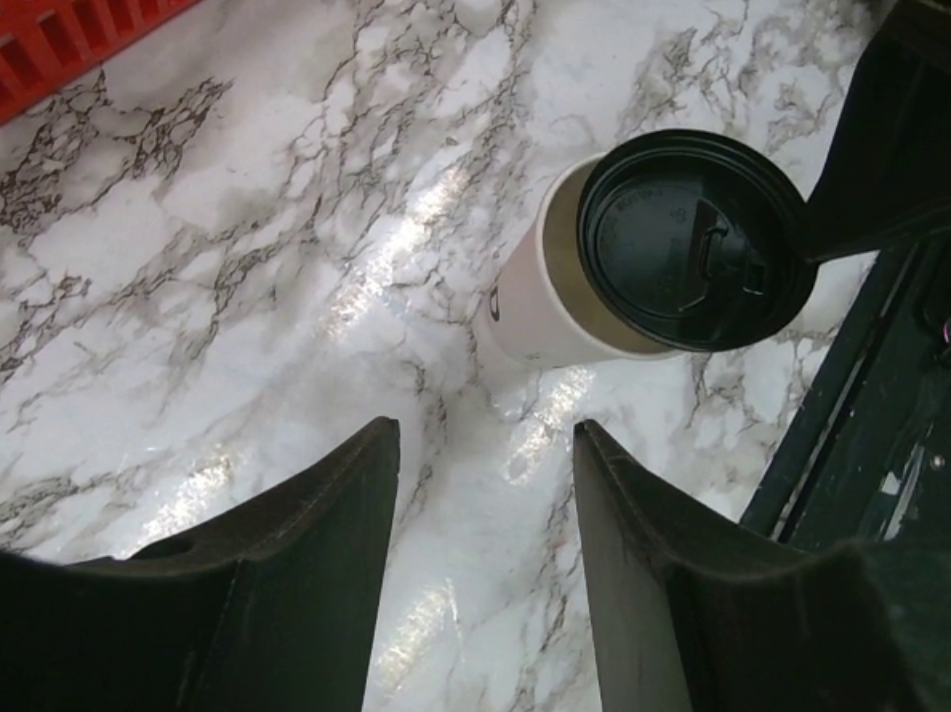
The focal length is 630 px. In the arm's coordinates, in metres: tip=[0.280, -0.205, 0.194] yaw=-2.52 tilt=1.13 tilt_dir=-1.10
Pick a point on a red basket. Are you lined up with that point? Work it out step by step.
Red basket: pixel (64, 16)
Spot straight below the gripper: (388, 472)
Gap right in the picture ~ -0.146 m
Gap up in the picture ~ 0.174 m
Picture right, in the arm's axes = (cos(yaw), sin(yaw)) = (cos(-2.52), sin(-2.52)) = (-0.813, -0.582)
Picture up, in the arm's axes = (-sin(yaw), cos(yaw)) = (0.582, -0.813)
Move = gap right * picture right + gap up * picture up = -0.146 * (-0.813, -0.582) + 0.174 * (0.582, -0.813) = (0.220, -0.056) m
New position = tip + move = (0.280, -0.205) + (0.220, -0.056) = (0.500, -0.261) m
Length of the move = sqrt(0.220**2 + (-0.056)**2) = 0.227 m
Lined up (within 0.02 m)? 0.227 >= 0.02, so no
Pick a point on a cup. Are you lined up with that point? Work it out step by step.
Cup: pixel (545, 316)
Spot straight below the gripper: (388, 472)
Gap right in the picture ~ 0.048 m
Gap up in the picture ~ 0.059 m
Picture right, in the arm's axes = (cos(yaw), sin(yaw)) = (cos(-2.52), sin(-2.52)) = (-0.813, -0.582)
Picture up, in the arm's axes = (-sin(yaw), cos(yaw)) = (0.582, -0.813)
Move = gap right * picture right + gap up * picture up = 0.048 * (-0.813, -0.582) + 0.059 * (0.582, -0.813) = (-0.005, -0.076) m
New position = tip + move = (0.280, -0.205) + (-0.005, -0.076) = (0.275, -0.281) m
Length of the move = sqrt((-0.005)**2 + (-0.076)**2) = 0.076 m
Lined up (within 0.02 m)? 0.076 >= 0.02, so no
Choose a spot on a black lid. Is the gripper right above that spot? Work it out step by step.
Black lid: pixel (687, 213)
Spot straight below the gripper: (388, 472)
Gap right in the picture ~ 0.088 m
Gap up in the picture ~ 0.089 m
Picture right, in the arm's axes = (cos(yaw), sin(yaw)) = (cos(-2.52), sin(-2.52)) = (-0.813, -0.582)
Picture up, in the arm's axes = (-sin(yaw), cos(yaw)) = (0.582, -0.813)
Move = gap right * picture right + gap up * picture up = 0.088 * (-0.813, -0.582) + 0.089 * (0.582, -0.813) = (-0.020, -0.124) m
New position = tip + move = (0.280, -0.205) + (-0.020, -0.124) = (0.260, -0.329) m
Length of the move = sqrt((-0.020)**2 + (-0.124)**2) = 0.126 m
Lined up (within 0.02 m)? 0.126 >= 0.02, so no
